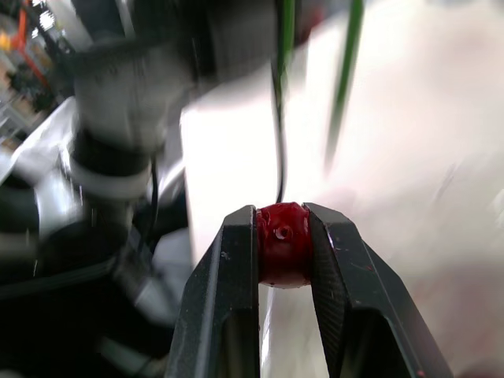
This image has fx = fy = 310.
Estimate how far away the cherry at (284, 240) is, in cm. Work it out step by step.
Real size ≈ 2.4 cm
Edges: (282, 203), (287, 286)
Apparent size = √((287 − 282)² + (286 − 203)²) = 83 px
Distance from the camera = focal length × real size ÷ apparent size = 310 × 2.4 ÷ 83 = 9.0 cm
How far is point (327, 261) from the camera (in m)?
0.07
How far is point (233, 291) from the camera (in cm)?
6.0
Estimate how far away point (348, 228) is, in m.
0.07
